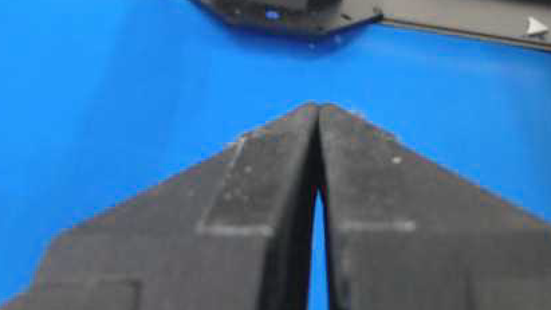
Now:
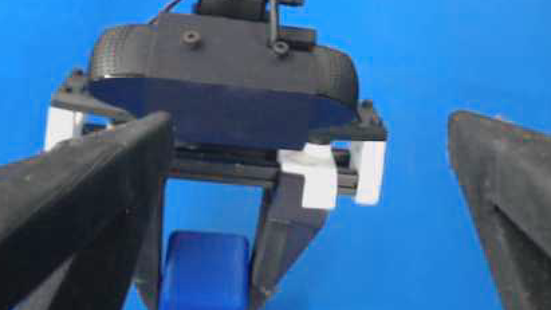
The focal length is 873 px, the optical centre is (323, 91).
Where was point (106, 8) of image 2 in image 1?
[107, 129]
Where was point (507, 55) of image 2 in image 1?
[491, 178]
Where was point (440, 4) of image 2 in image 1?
[426, 129]
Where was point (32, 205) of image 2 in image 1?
on the gripper
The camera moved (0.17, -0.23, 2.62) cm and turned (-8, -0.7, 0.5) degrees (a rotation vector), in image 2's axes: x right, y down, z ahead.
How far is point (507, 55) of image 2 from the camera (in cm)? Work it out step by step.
Match in image 1: (491, 178)
Lens distortion: small
With the camera's turn undone = (491, 178) rotated by (8, 0.7, -0.5) degrees = (502, 54)
Shift in x = 502 − 507 = -5 px, too small to triangulate
Depth ≈ 63.1 cm
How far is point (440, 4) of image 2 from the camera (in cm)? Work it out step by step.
Match in image 1: (426, 129)
Lens distortion: small
With the camera's turn undone = (426, 129) rotated by (8, 0.7, -0.5) degrees = (437, 6)
Shift in x = 437 − 440 = -3 px, too small to triangulate
Depth ≈ 66.3 cm
